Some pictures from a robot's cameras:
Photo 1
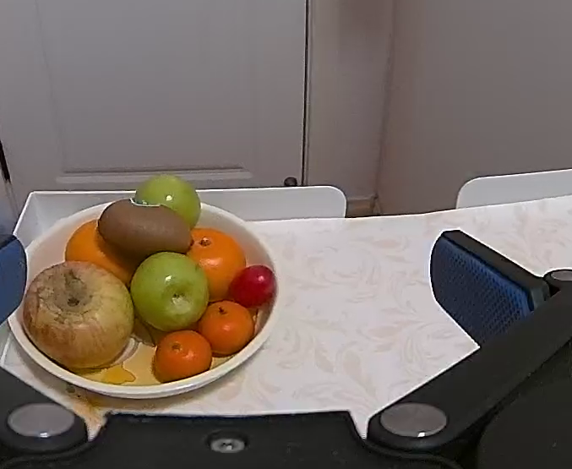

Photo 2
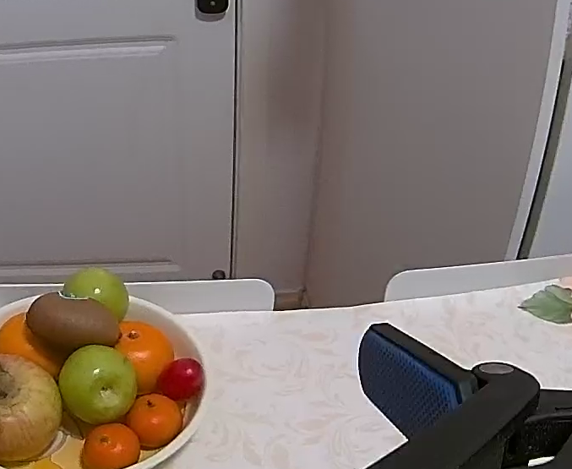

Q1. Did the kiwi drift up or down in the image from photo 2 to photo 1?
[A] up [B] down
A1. A

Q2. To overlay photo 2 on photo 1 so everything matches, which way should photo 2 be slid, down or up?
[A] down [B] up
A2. B

